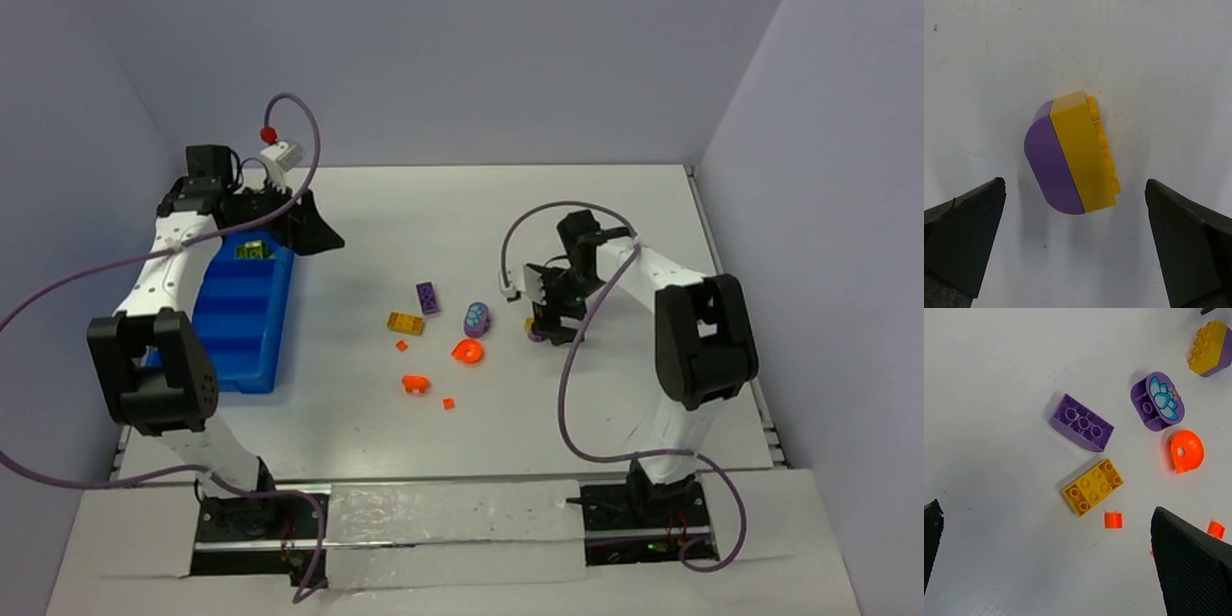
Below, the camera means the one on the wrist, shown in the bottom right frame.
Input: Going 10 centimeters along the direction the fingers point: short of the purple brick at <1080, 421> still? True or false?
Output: true
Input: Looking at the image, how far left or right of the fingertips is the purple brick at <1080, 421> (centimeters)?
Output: right: 2.6 centimeters
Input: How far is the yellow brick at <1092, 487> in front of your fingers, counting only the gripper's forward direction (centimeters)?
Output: around 13.7 centimeters
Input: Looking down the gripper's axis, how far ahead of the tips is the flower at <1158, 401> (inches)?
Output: around 9.1 inches
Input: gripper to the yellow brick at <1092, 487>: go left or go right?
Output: right
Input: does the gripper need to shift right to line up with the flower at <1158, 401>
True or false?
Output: true
